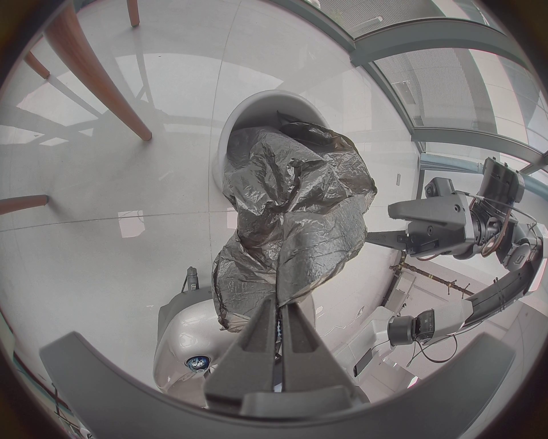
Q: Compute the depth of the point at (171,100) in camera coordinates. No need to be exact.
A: ~25 centimeters
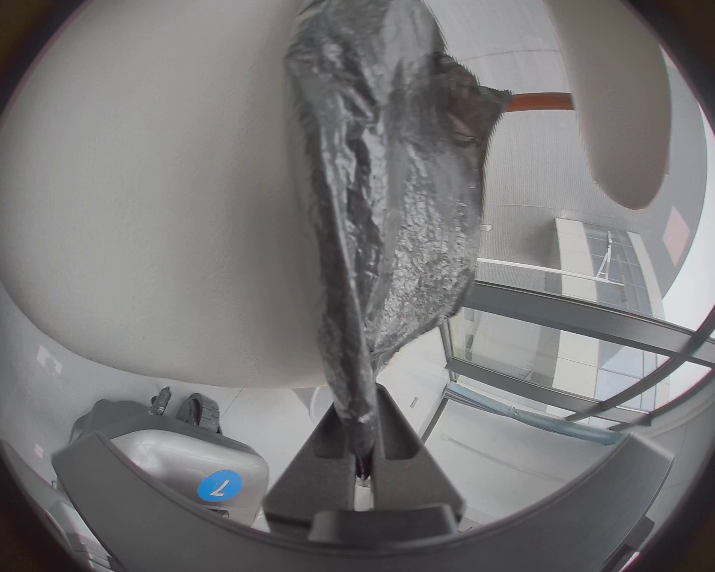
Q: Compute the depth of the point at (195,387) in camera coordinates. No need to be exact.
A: ~37 centimeters
